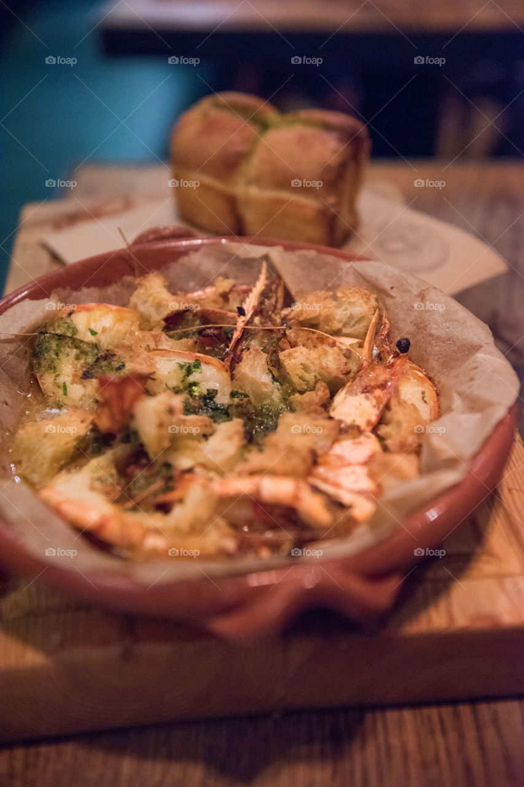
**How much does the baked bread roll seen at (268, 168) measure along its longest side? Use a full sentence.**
Based on the photo, the length of the baked bread roll seen at (268, 168) is estimated at 0.117 meters.

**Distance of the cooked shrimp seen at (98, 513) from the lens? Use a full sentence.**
Along the camera's viewing axis, the cooked shrimp seen at (98, 513) is 0.271 meters out.

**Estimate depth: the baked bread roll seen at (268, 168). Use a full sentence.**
The estimated depth of the baked bread roll seen at (268, 168) from the camera is 0.456 meters.

